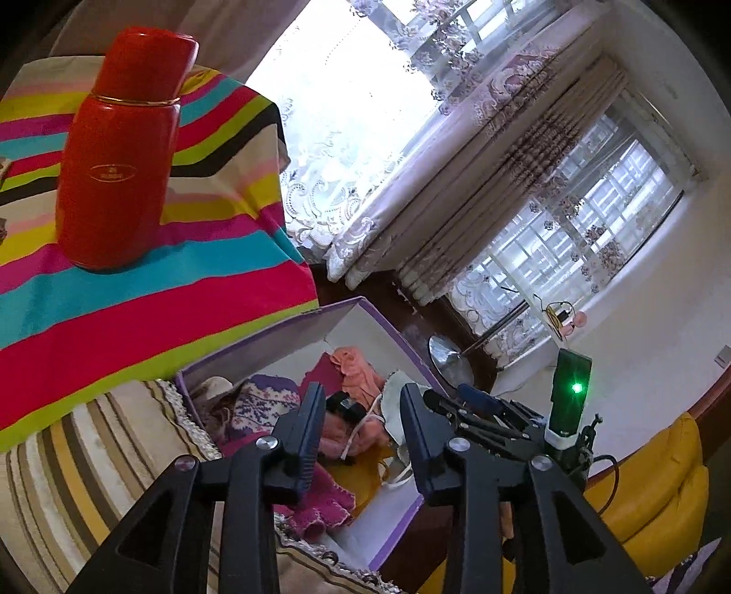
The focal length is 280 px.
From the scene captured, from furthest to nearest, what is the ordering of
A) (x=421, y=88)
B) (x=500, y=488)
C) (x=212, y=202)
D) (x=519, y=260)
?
(x=519, y=260) > (x=421, y=88) > (x=212, y=202) > (x=500, y=488)

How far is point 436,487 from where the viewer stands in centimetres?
6.6

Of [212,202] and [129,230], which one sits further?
[212,202]

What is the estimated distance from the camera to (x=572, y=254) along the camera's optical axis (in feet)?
4.504

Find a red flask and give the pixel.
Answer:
(119, 151)

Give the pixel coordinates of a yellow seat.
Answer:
(649,480)

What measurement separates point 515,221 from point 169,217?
1.805 m

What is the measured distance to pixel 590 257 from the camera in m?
1.285

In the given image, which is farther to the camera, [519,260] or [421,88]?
[519,260]

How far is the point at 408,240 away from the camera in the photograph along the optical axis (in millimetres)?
1530

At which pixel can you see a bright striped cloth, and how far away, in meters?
(137,311), 0.198 meters

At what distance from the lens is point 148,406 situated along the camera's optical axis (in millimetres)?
135

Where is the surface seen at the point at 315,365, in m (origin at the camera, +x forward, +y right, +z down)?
(0.388, -0.064, 0.073)

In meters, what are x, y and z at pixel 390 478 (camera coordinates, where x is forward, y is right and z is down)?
(0.331, 0.041, 0.220)

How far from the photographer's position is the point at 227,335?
251 millimetres

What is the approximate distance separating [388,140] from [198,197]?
945mm

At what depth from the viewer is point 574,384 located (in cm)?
14.9

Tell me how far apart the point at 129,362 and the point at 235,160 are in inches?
13.96

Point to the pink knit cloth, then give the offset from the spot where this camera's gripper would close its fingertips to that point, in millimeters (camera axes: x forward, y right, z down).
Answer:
(320,501), offset (96, -38, 146)

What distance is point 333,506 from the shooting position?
0.219 meters

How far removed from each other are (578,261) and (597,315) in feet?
1.320
